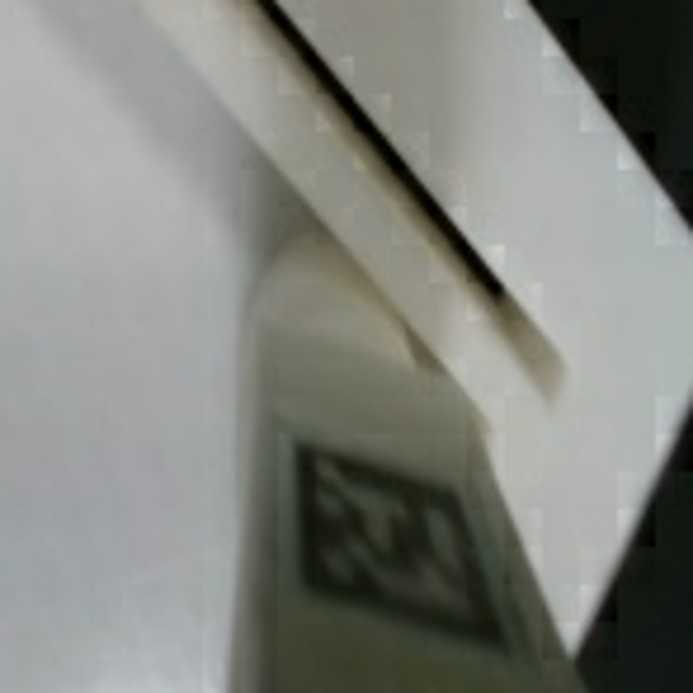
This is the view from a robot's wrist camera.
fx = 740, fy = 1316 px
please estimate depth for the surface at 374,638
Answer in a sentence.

The camera sees the surface at 374,638 at a depth of 7.0 centimeters.

